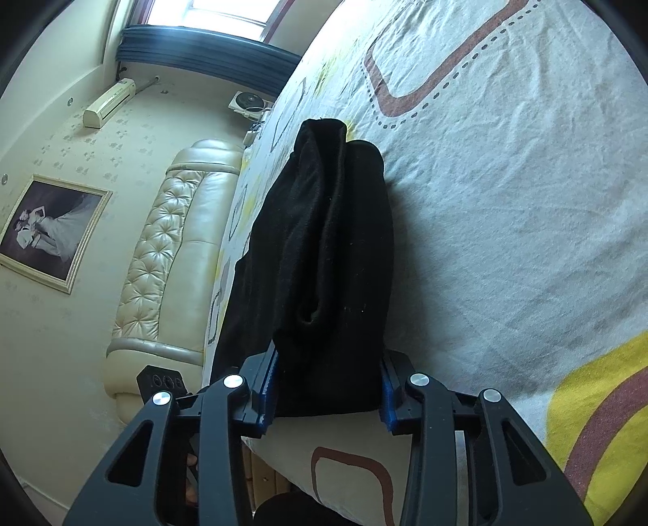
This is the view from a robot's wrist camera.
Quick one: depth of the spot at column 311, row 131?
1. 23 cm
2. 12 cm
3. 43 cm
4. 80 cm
2
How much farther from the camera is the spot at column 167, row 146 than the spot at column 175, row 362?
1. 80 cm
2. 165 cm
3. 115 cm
1
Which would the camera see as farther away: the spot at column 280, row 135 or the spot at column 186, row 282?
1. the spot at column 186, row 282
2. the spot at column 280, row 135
1
